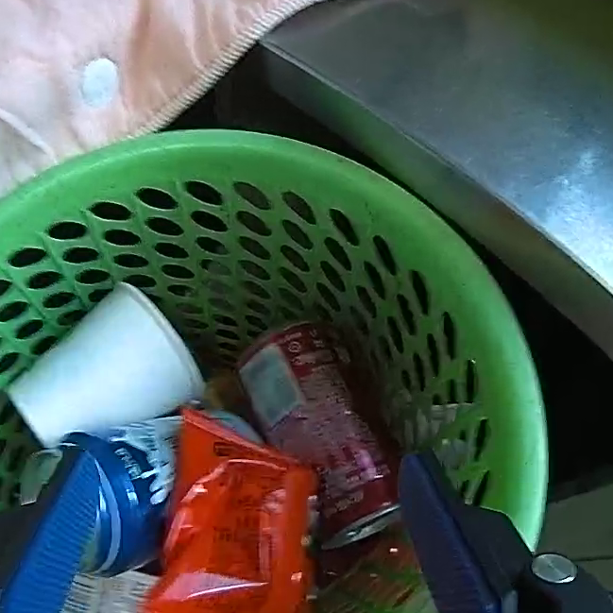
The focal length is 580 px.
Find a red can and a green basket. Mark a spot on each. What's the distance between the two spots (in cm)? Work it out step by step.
Red can: at (295, 372), depth ≈ 28.8 cm
Green basket: at (247, 235), depth ≈ 29.9 cm
Difference in the image plane ≈ 7.3 cm
Depth difference = 29.9 - 28.8 = 1.1 cm
Total distance = √(difference in the image plane² + depth difference²) = √(7.3² + 1.1²) = 7.4 cm
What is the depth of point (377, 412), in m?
0.286
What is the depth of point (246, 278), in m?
0.330
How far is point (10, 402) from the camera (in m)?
0.294
